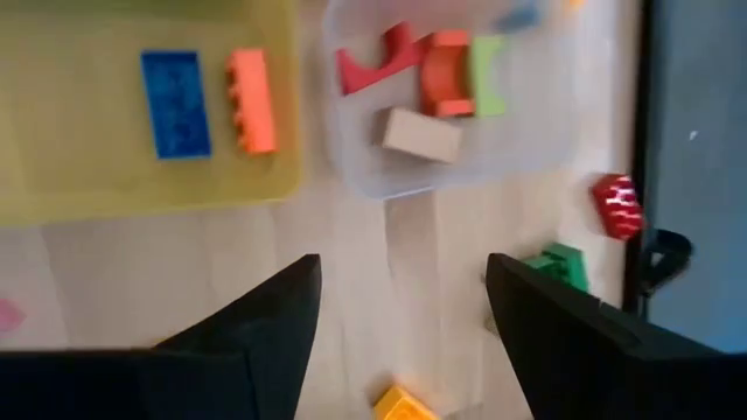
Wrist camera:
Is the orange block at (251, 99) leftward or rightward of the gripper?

left

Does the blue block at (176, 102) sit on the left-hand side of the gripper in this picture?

yes

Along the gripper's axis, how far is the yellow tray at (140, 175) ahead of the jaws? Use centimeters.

14.8 cm

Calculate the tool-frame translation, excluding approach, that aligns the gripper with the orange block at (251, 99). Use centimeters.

left by 8.7 cm, then up by 3.7 cm

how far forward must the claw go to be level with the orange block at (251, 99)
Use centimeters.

15.1 cm

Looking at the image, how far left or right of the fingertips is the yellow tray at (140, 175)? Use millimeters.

left by 165 mm

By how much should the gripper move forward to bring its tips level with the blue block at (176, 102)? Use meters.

0.147 m

